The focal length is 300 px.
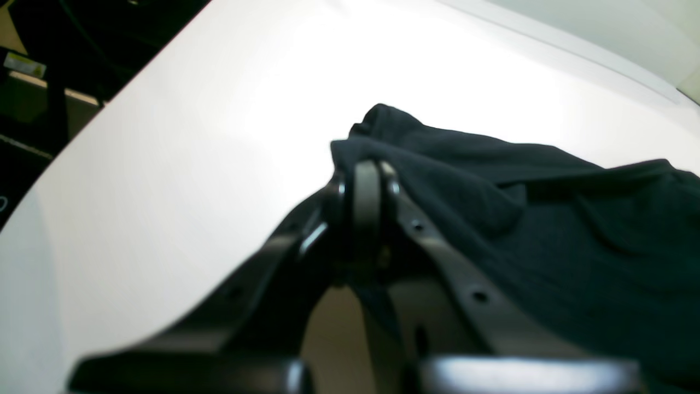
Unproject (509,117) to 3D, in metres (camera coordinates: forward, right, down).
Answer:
(0.406, 0.211, -0.113)

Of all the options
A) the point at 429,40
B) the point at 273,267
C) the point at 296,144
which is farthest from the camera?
the point at 429,40

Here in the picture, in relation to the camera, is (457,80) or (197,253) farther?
(457,80)

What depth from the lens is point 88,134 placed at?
27.3cm

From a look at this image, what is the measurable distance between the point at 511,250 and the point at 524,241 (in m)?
0.018

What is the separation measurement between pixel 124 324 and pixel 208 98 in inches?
8.94

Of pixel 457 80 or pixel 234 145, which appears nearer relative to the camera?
pixel 234 145

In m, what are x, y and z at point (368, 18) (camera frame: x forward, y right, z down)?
(0.450, 0.019, -0.276)

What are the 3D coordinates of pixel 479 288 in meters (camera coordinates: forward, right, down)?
(0.064, 0.027, 0.019)

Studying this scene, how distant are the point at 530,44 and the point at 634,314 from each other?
45.1cm

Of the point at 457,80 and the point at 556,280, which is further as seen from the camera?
the point at 457,80

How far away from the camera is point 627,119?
1.530 feet

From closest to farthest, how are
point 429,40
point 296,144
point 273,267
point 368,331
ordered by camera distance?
point 273,267, point 368,331, point 296,144, point 429,40

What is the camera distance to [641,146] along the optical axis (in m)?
0.441

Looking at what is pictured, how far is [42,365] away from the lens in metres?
0.188

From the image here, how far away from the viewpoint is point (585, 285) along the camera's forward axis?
26.1 cm

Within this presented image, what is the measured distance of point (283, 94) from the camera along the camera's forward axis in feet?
1.125

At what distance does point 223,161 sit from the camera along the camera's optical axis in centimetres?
28.5

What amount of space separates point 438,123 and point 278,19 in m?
0.264

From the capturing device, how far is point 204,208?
10.22 inches

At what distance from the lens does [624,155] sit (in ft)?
1.377

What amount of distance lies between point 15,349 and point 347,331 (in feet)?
0.726

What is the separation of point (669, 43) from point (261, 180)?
727 mm
